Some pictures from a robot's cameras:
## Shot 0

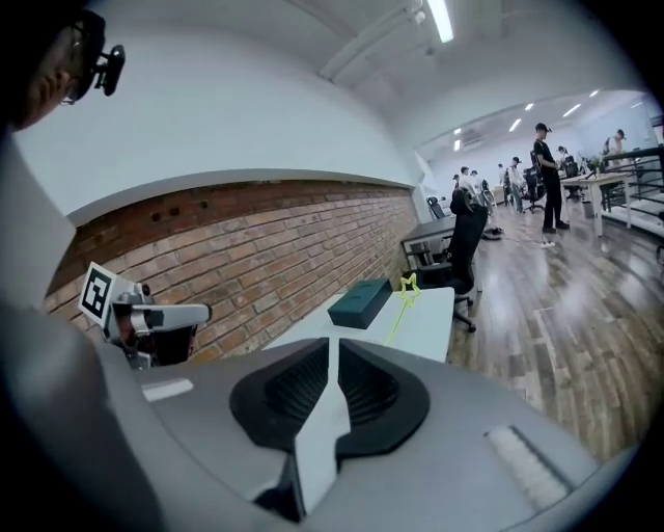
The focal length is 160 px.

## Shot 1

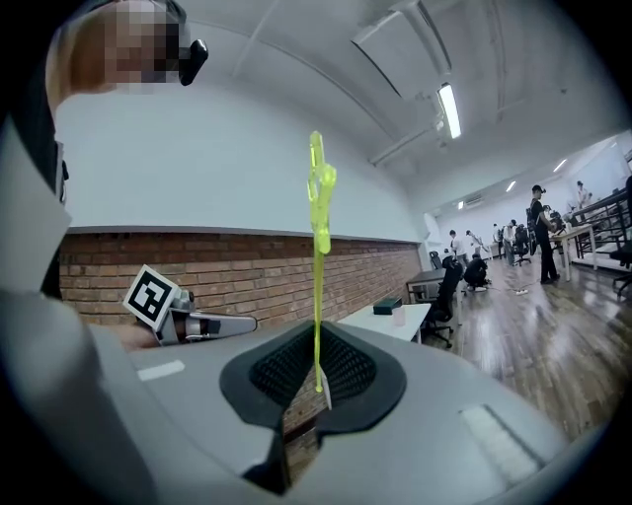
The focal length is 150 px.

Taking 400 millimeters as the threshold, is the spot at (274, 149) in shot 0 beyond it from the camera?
Yep
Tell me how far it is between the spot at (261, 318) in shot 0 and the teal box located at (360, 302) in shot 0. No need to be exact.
404 millimeters
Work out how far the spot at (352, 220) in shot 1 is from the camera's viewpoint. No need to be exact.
1341 millimeters
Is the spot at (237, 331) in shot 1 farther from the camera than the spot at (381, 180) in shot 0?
Nope
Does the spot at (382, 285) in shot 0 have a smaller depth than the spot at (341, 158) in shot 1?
Yep
